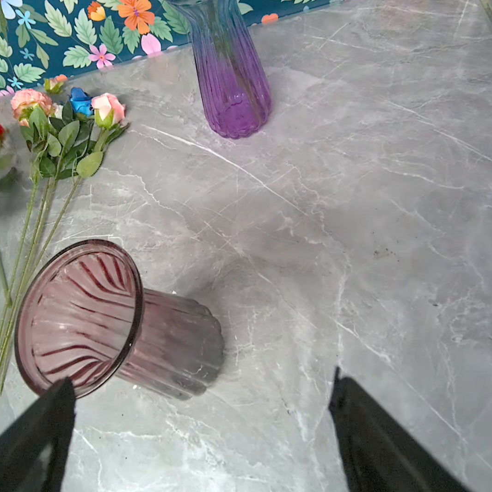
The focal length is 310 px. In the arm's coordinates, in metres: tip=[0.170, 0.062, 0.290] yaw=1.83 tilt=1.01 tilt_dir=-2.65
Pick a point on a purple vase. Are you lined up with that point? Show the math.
Purple vase: pixel (234, 89)
Spot straight below the gripper: (289, 396)
Offset right in the image ~ -0.017 m
Offset up in the image ~ 0.341 m
Image right, in the arm's axes = (cos(yaw), sin(yaw)) = (cos(1.83), sin(1.83)) = (-0.256, 0.967)
Image up, in the arm's axes = (-sin(yaw), cos(yaw)) = (-0.967, -0.256)
Move = offset right * image right + offset up * image up = -0.017 * (-0.256, 0.967) + 0.341 * (-0.967, -0.256) = (-0.325, -0.104) m
New position = tip + move = (0.170, 0.062) + (-0.325, -0.104) = (-0.155, -0.042) m
Length of the move = sqrt((-0.325)**2 + (-0.104)**2) = 0.341 m
Lined up (within 0.02 m)? 0.341 >= 0.02, so no
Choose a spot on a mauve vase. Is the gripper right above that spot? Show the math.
Mauve vase: pixel (99, 326)
Spot straight below the gripper: (289, 396)
Offset right in the image ~ -0.127 m
Offset up in the image ~ 0.046 m
Image right, in the arm's axes = (cos(yaw), sin(yaw)) = (cos(1.83), sin(1.83)) = (-0.256, 0.967)
Image up, in the arm's axes = (-sin(yaw), cos(yaw)) = (-0.967, -0.256)
Move = offset right * image right + offset up * image up = -0.127 * (-0.256, 0.967) + 0.046 * (-0.967, -0.256) = (-0.012, -0.135) m
New position = tip + move = (0.170, 0.062) + (-0.012, -0.135) = (0.158, -0.073) m
Length of the move = sqrt((-0.012)**2 + (-0.135)**2) = 0.136 m
Lined up (within 0.02 m)? 0.136 >= 0.02, so no
